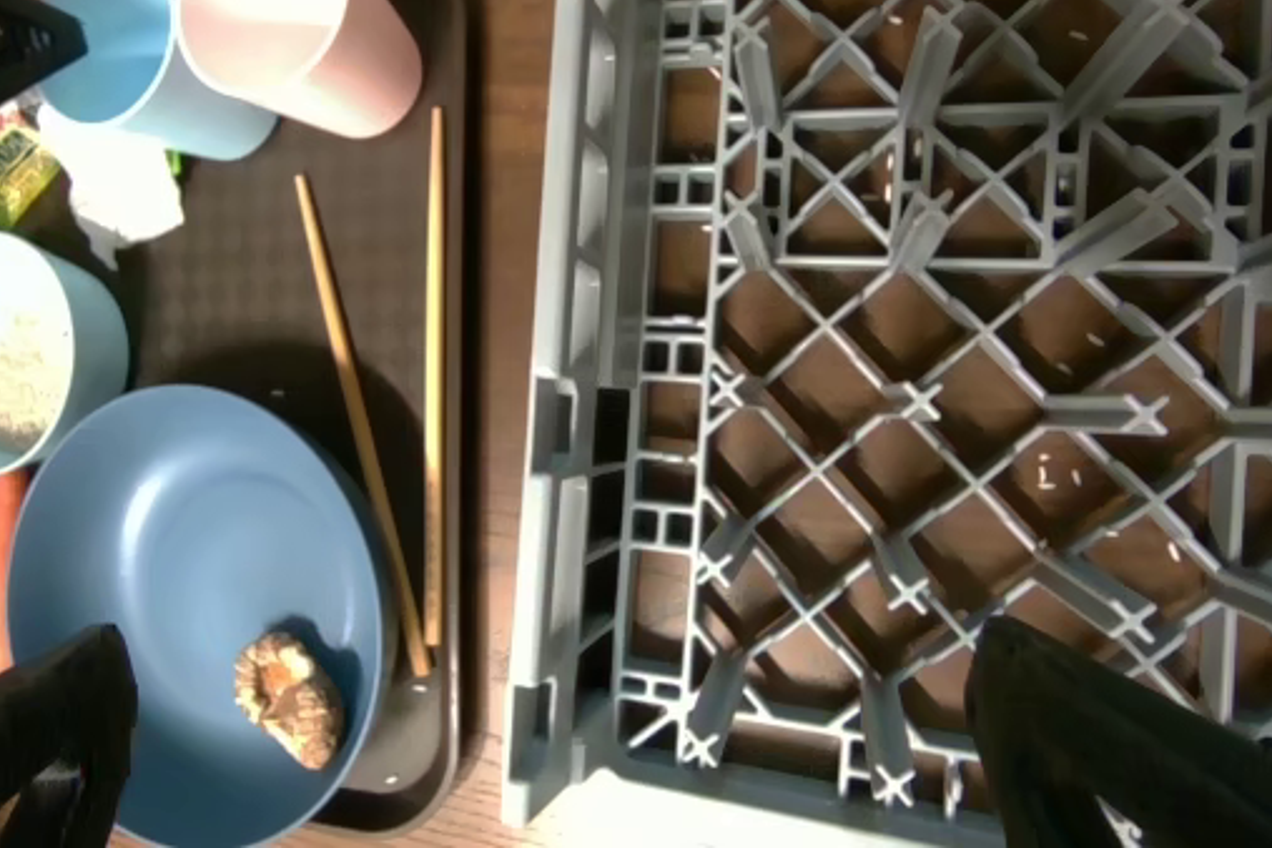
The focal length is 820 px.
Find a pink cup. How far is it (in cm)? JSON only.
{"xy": [297, 36], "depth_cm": 35.1}
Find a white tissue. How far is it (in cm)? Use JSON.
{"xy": [114, 159], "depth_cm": 40.0}
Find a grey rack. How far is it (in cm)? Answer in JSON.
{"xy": [1100, 109], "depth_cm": 26.7}
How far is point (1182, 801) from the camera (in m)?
0.06
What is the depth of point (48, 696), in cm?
7.9
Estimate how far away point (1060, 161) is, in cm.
27.9
